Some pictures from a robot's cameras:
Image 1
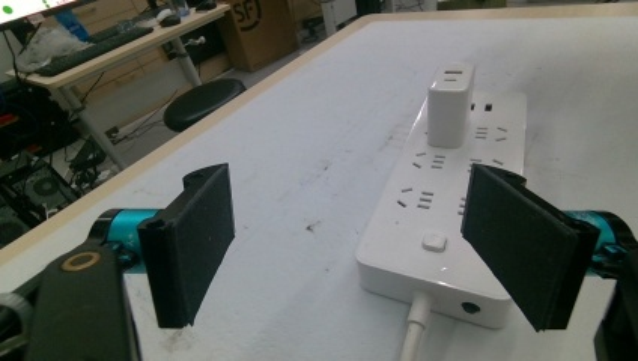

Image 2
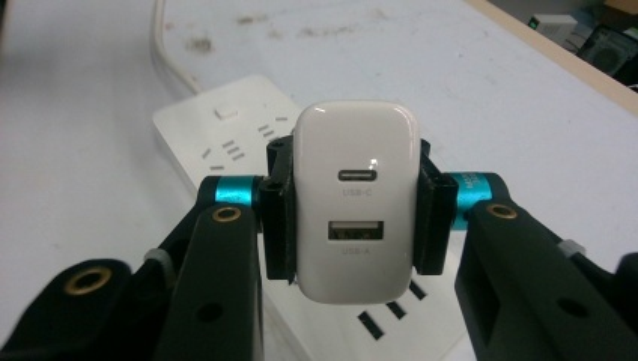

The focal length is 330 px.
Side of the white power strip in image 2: left.
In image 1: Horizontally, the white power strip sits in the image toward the right.
